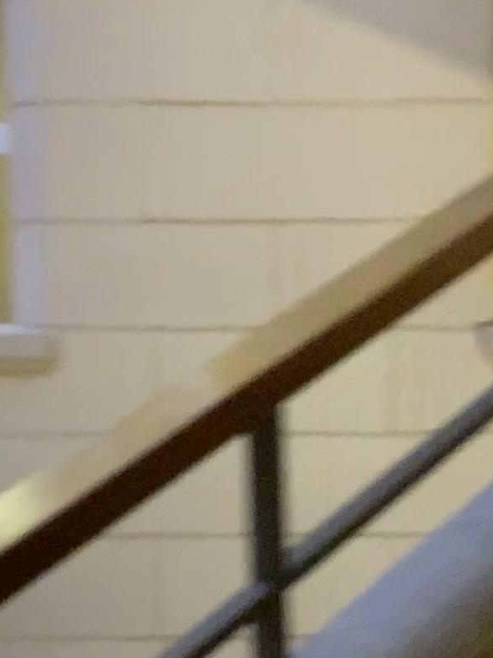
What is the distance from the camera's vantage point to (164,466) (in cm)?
135

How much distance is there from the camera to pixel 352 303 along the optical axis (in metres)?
1.49

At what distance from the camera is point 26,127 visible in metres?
5.09

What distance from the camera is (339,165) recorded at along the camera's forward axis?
5036mm

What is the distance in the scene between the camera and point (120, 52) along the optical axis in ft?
16.6

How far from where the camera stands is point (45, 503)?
49.9 inches

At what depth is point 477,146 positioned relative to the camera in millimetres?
5053

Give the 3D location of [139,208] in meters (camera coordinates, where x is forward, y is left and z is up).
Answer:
(5.08, 0.40, 0.44)

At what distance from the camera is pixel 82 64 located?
507 cm

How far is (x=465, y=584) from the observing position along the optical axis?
170cm
